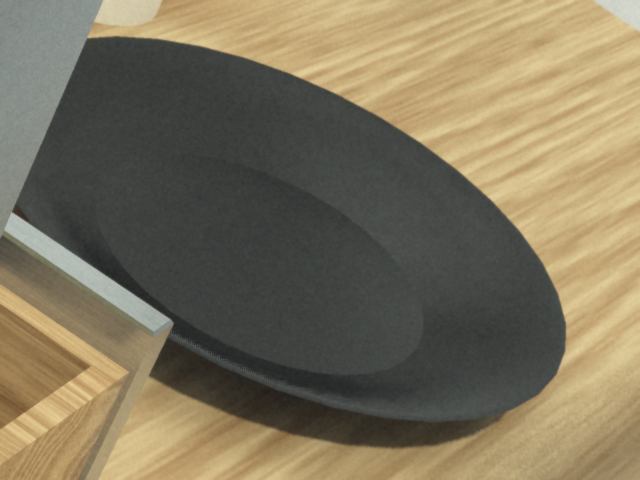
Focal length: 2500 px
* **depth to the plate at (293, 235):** 931 mm.
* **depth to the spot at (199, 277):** 879 mm.
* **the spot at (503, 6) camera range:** 1213 mm.
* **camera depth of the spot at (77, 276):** 682 mm.
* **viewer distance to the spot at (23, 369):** 687 mm.
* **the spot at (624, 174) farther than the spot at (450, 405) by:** 264 mm.
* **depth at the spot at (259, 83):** 985 mm.
